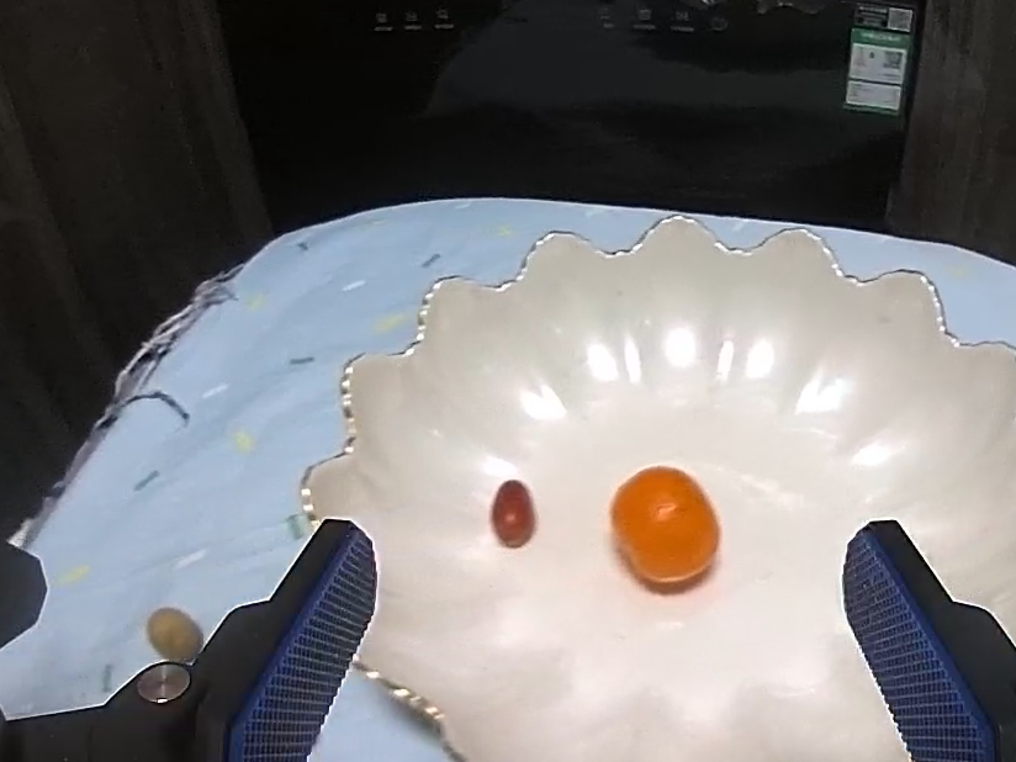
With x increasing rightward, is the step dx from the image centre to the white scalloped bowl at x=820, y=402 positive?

yes

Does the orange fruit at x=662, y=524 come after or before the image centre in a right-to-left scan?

before

